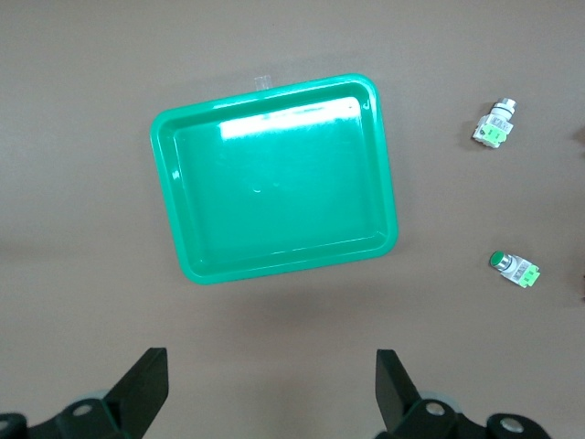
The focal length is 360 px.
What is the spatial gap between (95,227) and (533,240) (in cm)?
69.7

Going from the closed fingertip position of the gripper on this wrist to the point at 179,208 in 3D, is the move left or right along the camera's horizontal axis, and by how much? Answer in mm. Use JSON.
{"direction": "left", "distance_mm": 164}

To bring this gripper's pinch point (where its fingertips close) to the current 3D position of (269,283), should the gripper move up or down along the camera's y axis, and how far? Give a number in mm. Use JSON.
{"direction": "down", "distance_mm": 36}

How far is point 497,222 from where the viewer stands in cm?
54.5

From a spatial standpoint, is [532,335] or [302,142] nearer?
[302,142]

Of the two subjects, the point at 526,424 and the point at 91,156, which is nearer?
the point at 526,424

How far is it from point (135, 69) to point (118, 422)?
0.541 metres

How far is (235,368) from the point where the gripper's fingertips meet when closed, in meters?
0.490

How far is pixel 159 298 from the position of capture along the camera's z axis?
59.0cm

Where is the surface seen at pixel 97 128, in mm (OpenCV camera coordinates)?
(-306, -147, 543)

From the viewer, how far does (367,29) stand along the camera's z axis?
503 mm

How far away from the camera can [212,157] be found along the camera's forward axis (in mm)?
544

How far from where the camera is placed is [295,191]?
549 mm

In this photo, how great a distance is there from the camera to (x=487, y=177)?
534 millimetres

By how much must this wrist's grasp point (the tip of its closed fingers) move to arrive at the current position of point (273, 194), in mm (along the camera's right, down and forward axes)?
(-23, -107, 386)

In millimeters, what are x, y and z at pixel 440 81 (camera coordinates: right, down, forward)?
(210, -206, 512)

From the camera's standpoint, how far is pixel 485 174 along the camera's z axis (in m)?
0.533

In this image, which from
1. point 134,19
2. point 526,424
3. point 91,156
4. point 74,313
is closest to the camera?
point 526,424

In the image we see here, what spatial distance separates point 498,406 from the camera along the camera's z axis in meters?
0.601

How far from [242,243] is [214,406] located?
0.994ft

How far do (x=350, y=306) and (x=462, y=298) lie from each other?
0.180 m

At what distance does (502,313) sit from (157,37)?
26.97 inches

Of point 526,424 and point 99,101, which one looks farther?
point 99,101

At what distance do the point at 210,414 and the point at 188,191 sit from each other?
39.8 cm

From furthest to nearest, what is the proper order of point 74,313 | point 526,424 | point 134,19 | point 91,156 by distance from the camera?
point 74,313 > point 91,156 > point 134,19 > point 526,424

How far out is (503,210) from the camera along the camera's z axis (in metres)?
0.542

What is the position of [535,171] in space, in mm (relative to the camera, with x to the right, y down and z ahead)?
(362, -78, 530)
